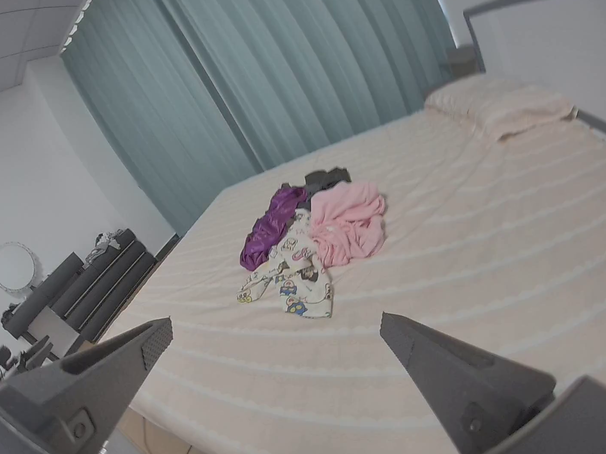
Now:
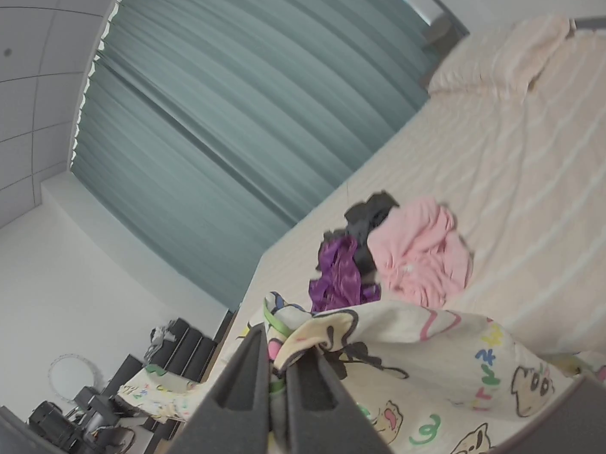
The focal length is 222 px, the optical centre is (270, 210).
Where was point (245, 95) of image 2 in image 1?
[259, 37]
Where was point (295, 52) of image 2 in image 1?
[323, 17]
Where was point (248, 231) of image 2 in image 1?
[217, 164]
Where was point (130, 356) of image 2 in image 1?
[73, 254]
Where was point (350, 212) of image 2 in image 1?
[310, 175]
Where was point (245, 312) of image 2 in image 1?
[193, 234]
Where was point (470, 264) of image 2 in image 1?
[380, 243]
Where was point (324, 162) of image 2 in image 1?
[308, 126]
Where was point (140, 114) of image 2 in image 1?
[150, 19]
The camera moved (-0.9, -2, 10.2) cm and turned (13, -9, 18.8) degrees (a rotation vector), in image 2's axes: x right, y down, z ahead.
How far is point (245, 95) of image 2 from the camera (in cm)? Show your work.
In image 1: (259, 37)
Lens distortion: too large to triangulate
Depth by eye ≈ 146.6 cm
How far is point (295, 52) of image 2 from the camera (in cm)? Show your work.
In image 1: (323, 17)
Lens distortion: too large to triangulate
Depth by eye ≈ 126.6 cm
